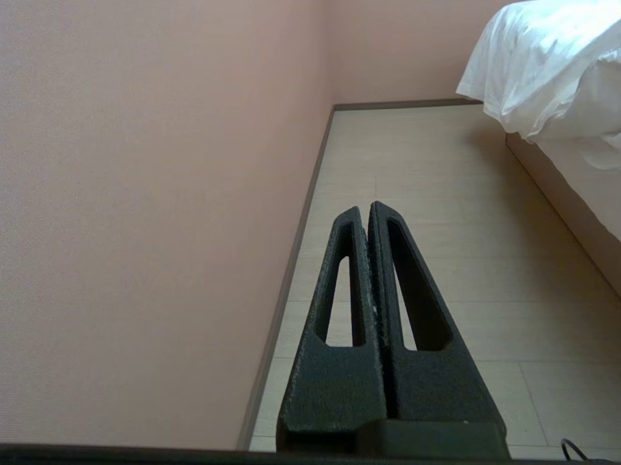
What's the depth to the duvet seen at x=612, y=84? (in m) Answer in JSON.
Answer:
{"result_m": 0.72}
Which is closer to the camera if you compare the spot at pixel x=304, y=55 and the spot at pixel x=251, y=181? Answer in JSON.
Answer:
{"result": "spot at pixel x=251, y=181"}
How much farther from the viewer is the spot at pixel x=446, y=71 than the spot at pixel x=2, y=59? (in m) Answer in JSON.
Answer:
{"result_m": 2.21}
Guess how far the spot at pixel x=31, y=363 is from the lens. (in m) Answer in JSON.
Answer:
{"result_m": 0.34}
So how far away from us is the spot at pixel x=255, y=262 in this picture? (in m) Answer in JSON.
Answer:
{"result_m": 0.94}
